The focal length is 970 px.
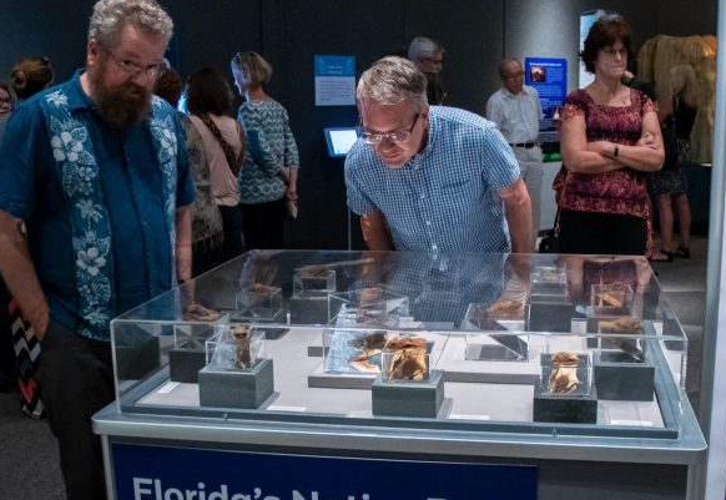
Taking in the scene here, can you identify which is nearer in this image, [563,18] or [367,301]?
[367,301]

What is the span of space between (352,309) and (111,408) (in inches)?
21.4

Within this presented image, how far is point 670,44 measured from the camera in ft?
31.1

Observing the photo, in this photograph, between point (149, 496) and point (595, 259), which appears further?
point (595, 259)

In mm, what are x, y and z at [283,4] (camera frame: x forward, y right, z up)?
(7446, -596, 1852)

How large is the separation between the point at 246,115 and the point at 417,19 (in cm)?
310

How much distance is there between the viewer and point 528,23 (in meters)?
8.76

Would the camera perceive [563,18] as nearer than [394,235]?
No

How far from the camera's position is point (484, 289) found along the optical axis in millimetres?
2187

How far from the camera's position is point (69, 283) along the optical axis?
254 centimetres

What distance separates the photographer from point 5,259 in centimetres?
247

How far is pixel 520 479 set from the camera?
1.82 metres

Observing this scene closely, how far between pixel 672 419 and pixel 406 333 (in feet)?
1.77

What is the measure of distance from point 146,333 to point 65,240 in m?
0.59

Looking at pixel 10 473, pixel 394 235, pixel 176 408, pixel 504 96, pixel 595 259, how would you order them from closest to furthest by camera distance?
pixel 176 408, pixel 595 259, pixel 394 235, pixel 10 473, pixel 504 96

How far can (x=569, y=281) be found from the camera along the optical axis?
2.23 m

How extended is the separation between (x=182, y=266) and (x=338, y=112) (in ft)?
16.2

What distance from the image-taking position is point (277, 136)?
5.54m

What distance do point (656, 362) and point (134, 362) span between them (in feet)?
3.55

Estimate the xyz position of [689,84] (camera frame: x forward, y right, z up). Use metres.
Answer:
(8.39, 2.81, 1.43)

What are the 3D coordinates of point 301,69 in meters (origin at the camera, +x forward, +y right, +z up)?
(7.57, -0.47, 1.39)

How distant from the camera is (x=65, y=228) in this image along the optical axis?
2.51 m

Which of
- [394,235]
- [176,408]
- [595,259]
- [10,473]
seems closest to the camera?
[176,408]
